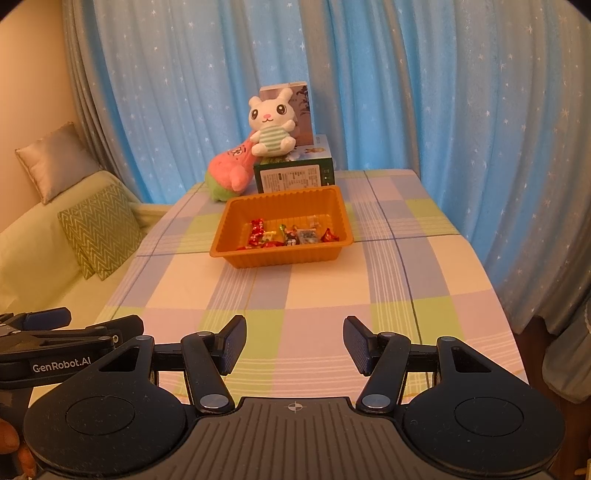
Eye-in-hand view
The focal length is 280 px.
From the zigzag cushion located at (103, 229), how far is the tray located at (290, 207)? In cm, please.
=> 104.3
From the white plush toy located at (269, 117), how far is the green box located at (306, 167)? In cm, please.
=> 16.0
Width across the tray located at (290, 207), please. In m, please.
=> 0.269
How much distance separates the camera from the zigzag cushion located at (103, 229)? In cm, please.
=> 112.3
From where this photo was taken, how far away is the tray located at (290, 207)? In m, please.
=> 0.651
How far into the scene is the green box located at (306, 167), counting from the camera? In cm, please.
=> 66.3
